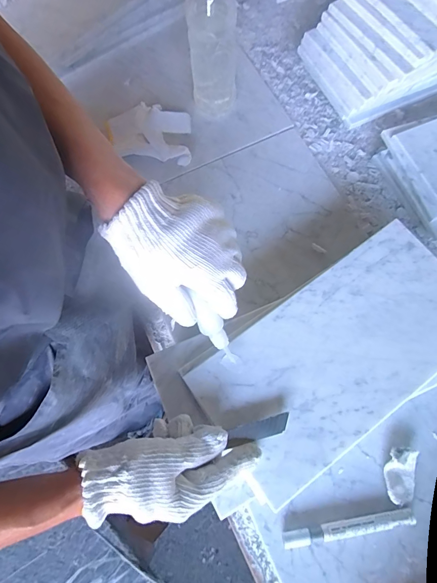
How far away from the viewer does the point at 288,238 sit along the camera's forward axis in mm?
479

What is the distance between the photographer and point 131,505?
0.268m

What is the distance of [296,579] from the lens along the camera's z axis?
36.8 cm

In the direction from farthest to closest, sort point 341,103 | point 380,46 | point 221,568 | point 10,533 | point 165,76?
point 221,568 > point 165,76 > point 341,103 > point 380,46 > point 10,533

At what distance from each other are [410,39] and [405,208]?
0.680 feet

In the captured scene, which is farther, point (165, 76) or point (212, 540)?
point (212, 540)

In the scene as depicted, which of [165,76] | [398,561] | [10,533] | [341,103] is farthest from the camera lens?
[165,76]

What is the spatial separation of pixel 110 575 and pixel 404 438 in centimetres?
47.3

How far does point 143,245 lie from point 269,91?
43.7 centimetres

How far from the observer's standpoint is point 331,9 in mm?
465

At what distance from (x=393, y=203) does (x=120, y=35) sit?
52.2cm

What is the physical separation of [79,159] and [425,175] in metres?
0.436

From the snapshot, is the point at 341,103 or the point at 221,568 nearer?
the point at 341,103

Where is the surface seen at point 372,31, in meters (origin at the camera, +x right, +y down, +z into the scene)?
(0.200, -0.338, 0.441)

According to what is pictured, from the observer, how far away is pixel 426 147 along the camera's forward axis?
0.469 m

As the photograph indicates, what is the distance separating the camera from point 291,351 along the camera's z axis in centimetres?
35.6

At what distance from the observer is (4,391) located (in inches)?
8.45

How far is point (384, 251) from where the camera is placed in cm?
38.6

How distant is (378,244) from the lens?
1.276 feet

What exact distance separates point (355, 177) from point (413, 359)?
0.952 feet

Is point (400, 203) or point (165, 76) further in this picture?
point (165, 76)

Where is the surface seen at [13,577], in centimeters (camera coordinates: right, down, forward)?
(-31.0, 43.2, 51.2)

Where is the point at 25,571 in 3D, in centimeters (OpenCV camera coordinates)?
(-29.3, 42.6, 51.6)
